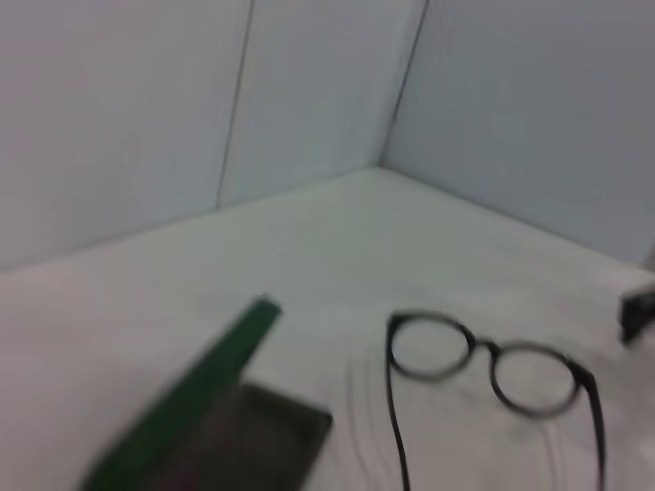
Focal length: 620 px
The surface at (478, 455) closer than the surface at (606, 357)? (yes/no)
Yes
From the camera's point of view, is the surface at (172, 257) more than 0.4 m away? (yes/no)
Yes
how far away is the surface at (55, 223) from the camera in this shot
0.466 m
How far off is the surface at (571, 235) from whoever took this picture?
0.842 m
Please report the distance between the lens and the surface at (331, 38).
0.664 m
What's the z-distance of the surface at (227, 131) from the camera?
0.586 m
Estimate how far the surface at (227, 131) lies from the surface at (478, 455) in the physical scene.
0.359 m
